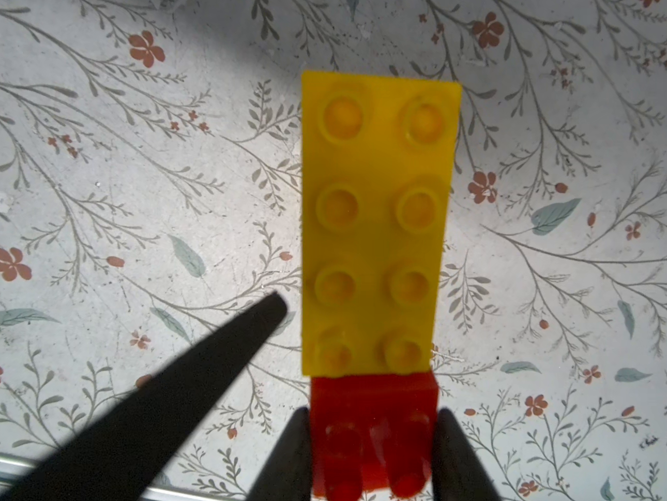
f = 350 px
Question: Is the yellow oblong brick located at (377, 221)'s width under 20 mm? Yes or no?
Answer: No

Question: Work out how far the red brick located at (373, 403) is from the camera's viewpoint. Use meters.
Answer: ~0.085 m

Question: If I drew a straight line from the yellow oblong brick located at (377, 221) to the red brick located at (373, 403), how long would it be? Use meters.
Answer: ~0.042 m

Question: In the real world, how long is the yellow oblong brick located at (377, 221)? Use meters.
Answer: ~0.064 m

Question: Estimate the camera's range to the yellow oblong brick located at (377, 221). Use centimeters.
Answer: ~7.6 cm

